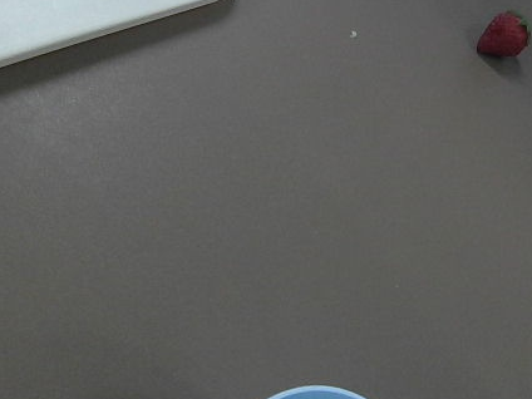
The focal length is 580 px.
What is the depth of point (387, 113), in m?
0.391
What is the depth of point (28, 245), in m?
0.276
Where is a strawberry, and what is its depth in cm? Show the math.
Location: (508, 34)
Endpoints: (488, 54), (523, 18)
Apparent span = sqrt((523 - 488)**2 + (54 - 18)**2) = 50 px
Real span ~ 3.8 cm
Depth = focal length * real span / apparent span = 580 * 3.8 / 50 = 44.1 cm
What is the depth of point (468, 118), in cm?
41.3
